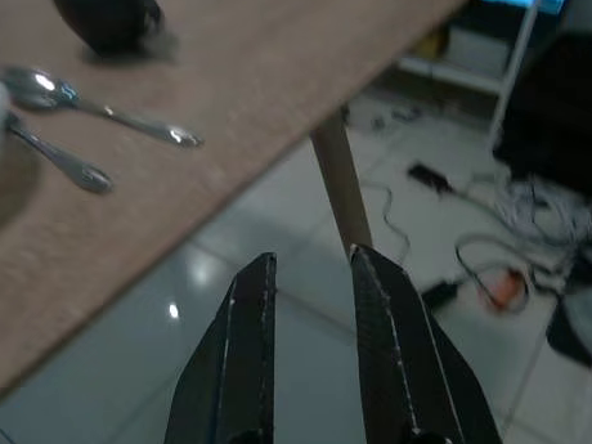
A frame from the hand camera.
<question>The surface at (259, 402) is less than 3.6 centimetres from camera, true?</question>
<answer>No.</answer>
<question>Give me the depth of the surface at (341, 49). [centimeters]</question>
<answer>49.6 centimetres.</answer>
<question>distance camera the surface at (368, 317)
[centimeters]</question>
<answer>9.4 centimetres.</answer>
